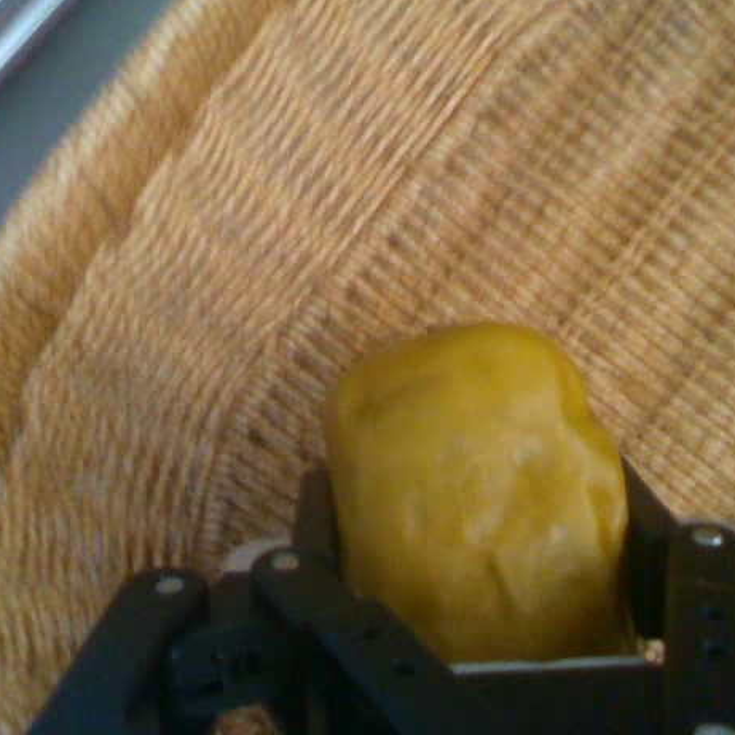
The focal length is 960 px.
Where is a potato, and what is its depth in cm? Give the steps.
Position in the image: (477, 487)
Opposite edges: (333, 505), (626, 482)
Apparent size = √((626 - 333)² + (505 - 482)²) = 294 px
True size ≈ 4.7 cm
Depth = focal length × true size / apparent size = 960 × 4.7 / 294 = 15.3 cm
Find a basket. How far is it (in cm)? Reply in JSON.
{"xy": [96, 450], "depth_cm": 23.2}
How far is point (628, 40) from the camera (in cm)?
25.4
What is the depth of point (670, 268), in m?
0.241
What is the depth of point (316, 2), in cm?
23.3
